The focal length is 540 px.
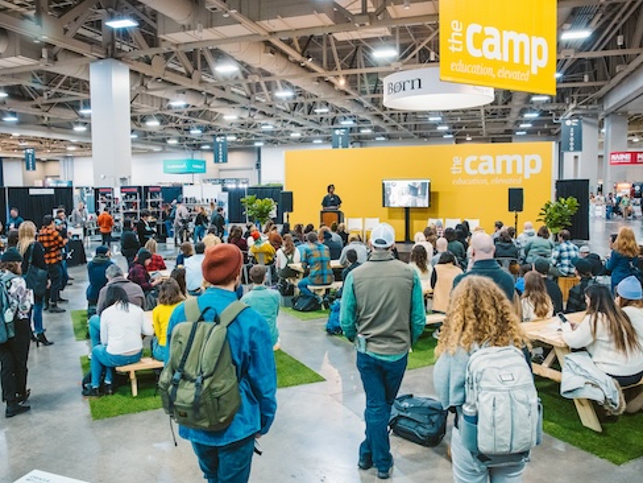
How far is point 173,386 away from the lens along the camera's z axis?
2029 millimetres

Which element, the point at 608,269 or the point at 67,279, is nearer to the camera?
the point at 608,269

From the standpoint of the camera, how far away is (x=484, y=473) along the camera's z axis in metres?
2.34

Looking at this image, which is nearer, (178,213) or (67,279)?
(67,279)

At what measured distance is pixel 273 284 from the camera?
33.2ft

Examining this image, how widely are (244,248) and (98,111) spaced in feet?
17.4

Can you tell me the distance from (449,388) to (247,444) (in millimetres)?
909

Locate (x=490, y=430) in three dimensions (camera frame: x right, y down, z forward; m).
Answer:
(0.66, 0.74, 2.14)

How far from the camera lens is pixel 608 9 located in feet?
42.7

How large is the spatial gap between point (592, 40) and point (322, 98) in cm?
853

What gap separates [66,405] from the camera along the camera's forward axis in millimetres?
4753

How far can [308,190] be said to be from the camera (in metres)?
16.8

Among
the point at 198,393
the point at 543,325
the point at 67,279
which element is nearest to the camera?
the point at 198,393

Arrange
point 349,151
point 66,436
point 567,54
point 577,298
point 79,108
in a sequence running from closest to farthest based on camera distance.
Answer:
point 66,436 < point 577,298 < point 567,54 < point 349,151 < point 79,108

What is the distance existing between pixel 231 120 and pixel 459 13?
75.8 ft

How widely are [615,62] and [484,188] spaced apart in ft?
20.6

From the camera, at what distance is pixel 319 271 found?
8113mm

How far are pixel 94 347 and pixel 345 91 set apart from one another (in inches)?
636

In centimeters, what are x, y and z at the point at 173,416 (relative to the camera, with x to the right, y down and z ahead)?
(-58, 68, 208)

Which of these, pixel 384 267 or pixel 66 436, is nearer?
pixel 384 267

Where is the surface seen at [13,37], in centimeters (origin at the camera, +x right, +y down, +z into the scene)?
(-676, -447, 1145)

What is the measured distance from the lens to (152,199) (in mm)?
16148

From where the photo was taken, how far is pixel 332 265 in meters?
8.79
